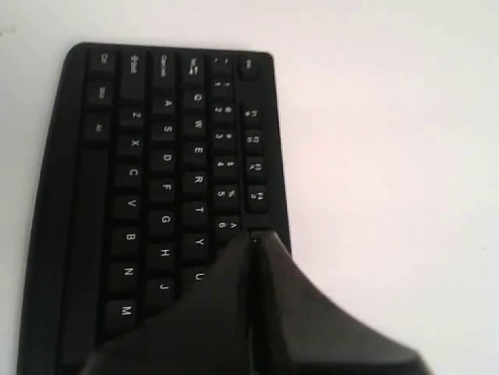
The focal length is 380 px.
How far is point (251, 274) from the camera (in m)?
0.10
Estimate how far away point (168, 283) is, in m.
0.21
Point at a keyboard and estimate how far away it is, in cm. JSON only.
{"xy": [164, 162], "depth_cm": 23.1}
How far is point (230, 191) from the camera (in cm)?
23.2
